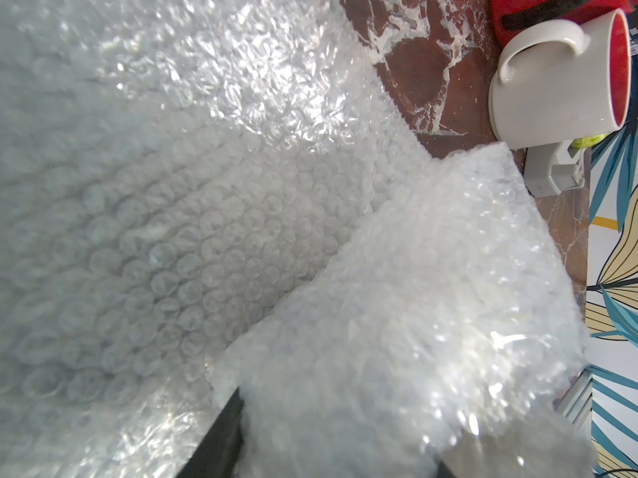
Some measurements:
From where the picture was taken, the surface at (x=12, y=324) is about 8 centimeters away.
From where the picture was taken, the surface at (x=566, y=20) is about 20 centimeters away.
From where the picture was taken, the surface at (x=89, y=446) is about 10 centimeters away.
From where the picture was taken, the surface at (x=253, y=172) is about 13 centimeters away.
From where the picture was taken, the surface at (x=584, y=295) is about 52 centimeters away.
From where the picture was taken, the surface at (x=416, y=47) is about 20 centimeters away.
